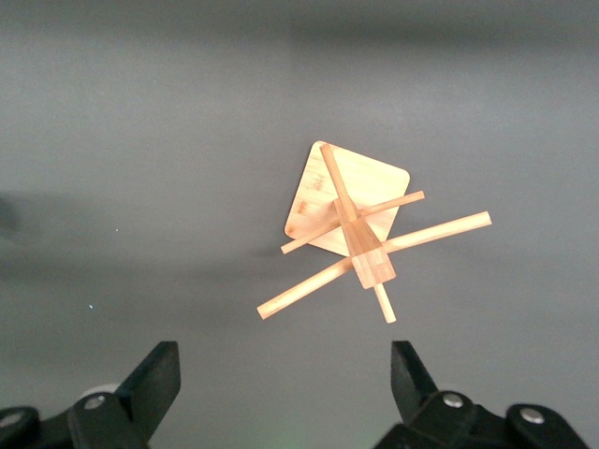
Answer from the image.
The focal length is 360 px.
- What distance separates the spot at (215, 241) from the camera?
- 60.9 centimetres or so.
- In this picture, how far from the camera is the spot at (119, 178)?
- It's roughly 59.7 centimetres from the lens.
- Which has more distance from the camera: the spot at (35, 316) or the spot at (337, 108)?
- The spot at (35, 316), I'd say.
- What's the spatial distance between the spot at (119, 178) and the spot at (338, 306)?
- Roughly 42.5 centimetres.
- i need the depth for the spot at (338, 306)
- Around 62.0 centimetres.
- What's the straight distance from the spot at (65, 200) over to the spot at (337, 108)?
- Best guess: 47.9 centimetres.
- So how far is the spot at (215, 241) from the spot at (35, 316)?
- About 36.7 centimetres, straight-line.
